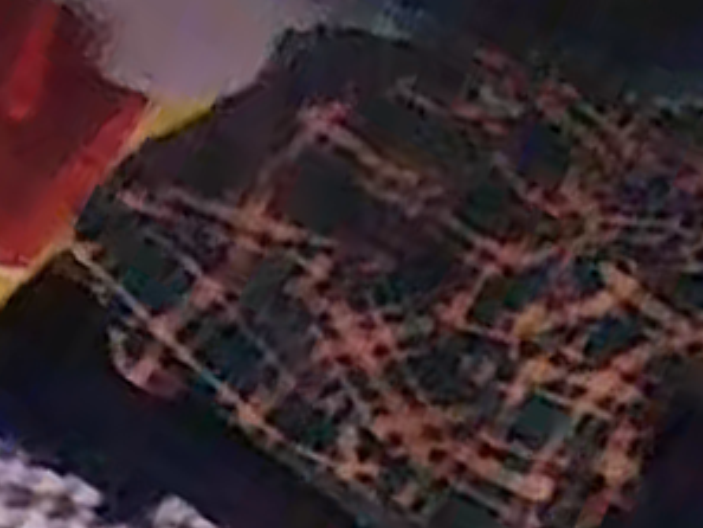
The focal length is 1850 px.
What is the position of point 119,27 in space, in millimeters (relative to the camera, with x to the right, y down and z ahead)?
(-140, -143, 1117)

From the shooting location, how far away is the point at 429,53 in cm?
110.7

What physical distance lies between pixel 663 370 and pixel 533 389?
2.16 inches

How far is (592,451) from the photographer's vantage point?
0.741 metres

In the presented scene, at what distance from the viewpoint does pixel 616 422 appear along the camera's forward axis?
2.437 ft

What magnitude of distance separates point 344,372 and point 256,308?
4.8cm

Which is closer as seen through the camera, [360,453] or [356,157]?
[360,453]

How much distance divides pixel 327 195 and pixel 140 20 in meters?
0.307

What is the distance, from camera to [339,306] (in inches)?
32.61

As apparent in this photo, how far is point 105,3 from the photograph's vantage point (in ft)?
3.726

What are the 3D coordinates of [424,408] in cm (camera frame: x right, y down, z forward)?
(3.1, 6.2, 78.9)

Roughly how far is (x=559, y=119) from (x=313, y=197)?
0.153 metres

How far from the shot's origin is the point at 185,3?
1117mm

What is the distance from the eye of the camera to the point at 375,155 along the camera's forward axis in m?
0.886

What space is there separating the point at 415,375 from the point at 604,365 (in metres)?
0.091

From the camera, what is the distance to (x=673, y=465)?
29.81 inches

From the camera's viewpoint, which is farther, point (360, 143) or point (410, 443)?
point (360, 143)

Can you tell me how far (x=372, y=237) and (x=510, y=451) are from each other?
14.2 cm

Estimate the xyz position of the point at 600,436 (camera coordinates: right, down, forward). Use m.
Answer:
(0.100, 0.070, 0.743)

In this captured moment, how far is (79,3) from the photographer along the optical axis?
114.5 cm
